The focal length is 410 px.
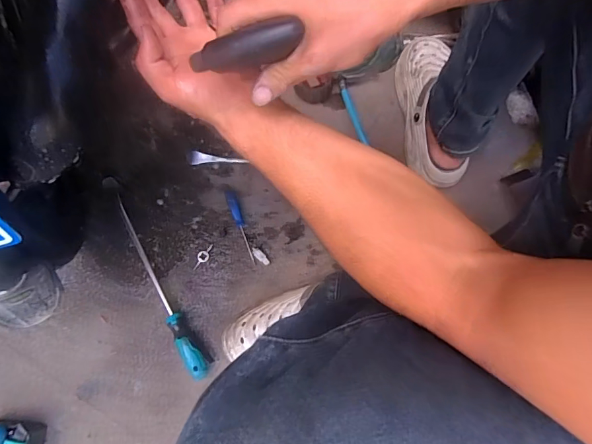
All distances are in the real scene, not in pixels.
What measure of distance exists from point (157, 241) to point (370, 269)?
480 mm

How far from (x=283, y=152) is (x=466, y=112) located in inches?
15.80

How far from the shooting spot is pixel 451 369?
0.253m

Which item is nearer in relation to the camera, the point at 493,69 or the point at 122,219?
the point at 493,69

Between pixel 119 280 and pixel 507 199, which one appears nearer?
pixel 119 280

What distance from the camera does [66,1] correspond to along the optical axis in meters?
0.356

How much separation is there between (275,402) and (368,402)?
0.149 ft

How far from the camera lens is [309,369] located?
8.60 inches

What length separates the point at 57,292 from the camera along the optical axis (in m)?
0.476

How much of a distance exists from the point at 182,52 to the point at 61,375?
514mm

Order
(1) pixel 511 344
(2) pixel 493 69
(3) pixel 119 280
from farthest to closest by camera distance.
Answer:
(3) pixel 119 280 > (2) pixel 493 69 > (1) pixel 511 344

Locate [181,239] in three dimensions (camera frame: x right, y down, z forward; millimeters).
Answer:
(-192, 29, 683)

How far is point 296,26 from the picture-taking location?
27.5 cm

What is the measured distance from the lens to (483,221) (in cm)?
72.6

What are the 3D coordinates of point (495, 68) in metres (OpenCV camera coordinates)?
(0.278, -0.214, 0.583)

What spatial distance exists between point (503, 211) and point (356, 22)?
0.569 m

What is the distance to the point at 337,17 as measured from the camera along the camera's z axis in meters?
0.278

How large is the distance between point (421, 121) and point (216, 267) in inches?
16.86

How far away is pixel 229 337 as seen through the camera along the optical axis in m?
0.599

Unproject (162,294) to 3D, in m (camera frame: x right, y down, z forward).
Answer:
(-0.216, 0.117, 0.659)

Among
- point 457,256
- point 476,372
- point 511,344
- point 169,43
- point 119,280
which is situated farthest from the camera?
point 119,280

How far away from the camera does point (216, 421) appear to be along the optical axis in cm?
20.3

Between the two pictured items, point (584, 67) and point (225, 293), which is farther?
point (225, 293)
